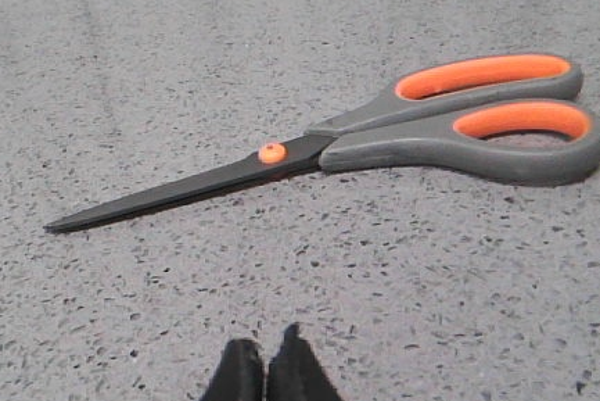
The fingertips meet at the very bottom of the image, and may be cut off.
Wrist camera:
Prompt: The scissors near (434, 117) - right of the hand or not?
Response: yes

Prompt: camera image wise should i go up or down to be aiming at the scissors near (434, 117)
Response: up

